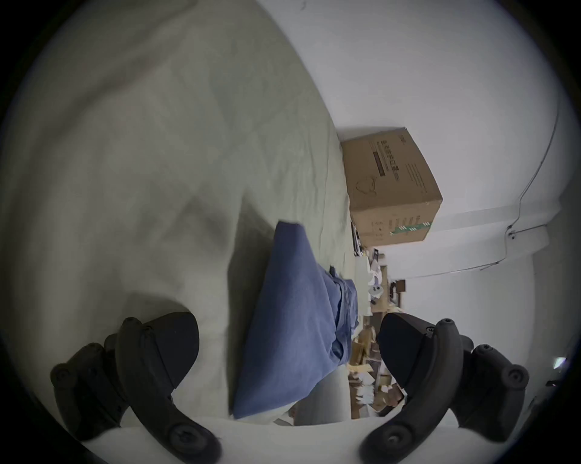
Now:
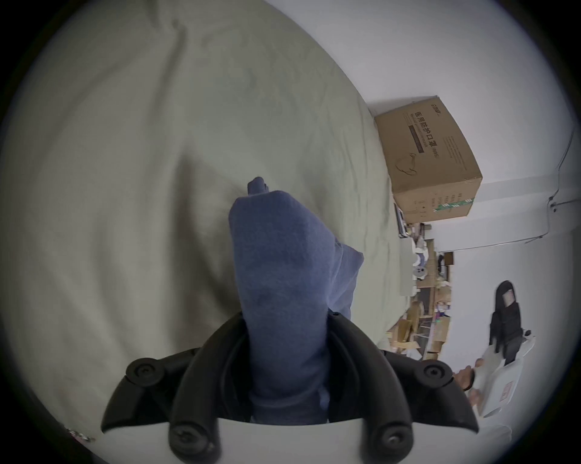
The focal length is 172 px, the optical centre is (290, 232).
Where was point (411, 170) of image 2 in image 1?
[370, 191]
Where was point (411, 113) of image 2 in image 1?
[377, 141]
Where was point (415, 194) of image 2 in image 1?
[372, 214]
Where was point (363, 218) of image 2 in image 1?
[320, 214]
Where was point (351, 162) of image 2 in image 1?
[313, 157]
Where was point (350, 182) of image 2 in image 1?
[309, 172]
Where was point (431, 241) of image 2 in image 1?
[384, 267]
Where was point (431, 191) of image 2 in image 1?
[389, 212]
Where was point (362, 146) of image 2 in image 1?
[325, 153]
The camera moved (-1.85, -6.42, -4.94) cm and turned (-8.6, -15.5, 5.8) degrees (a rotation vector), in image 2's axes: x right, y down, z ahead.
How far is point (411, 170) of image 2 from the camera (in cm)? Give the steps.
In image 1: (370, 191)
Lens distortion: too large to triangulate
Depth by eye ≈ 68.7 cm
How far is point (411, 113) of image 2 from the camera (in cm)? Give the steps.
In image 1: (377, 141)
Lens distortion: too large to triangulate
Depth by eye ≈ 70.2 cm
